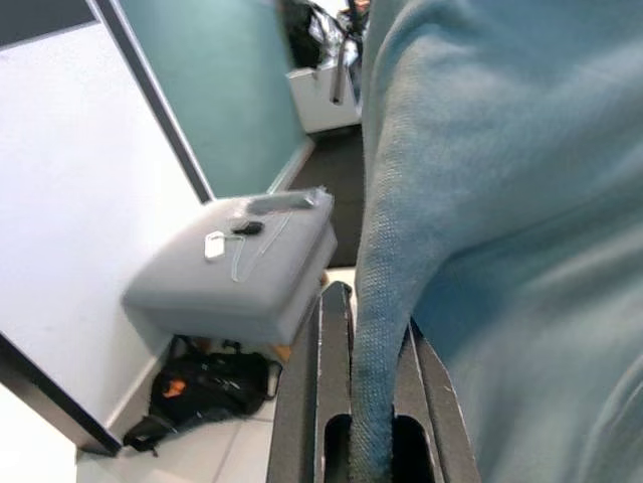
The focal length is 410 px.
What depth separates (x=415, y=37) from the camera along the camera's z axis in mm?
104

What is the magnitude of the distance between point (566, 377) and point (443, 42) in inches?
3.53

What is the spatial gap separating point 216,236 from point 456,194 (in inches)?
42.65

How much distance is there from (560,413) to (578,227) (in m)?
0.050

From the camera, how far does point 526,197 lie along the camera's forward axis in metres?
0.103

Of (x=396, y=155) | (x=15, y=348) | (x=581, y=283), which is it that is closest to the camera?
(x=396, y=155)

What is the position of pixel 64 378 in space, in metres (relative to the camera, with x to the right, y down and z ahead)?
(-0.607, 0.322, 0.945)

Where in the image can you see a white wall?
[80, 171]

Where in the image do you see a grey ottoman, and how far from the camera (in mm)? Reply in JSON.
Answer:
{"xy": [241, 273], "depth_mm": 978}

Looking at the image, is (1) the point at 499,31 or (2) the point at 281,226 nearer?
(1) the point at 499,31

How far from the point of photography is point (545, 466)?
9.6 centimetres

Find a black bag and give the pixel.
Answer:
(201, 387)

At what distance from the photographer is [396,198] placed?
0.270ft

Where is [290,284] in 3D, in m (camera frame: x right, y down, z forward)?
(-0.082, 0.104, 0.979)

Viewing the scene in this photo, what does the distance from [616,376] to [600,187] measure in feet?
0.158

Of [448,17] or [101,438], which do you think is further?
[101,438]

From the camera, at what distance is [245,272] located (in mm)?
978

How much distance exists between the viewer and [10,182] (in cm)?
86.2

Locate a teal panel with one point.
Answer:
[221, 91]

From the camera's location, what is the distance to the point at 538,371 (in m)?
0.107

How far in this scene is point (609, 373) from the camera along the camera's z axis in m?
0.100
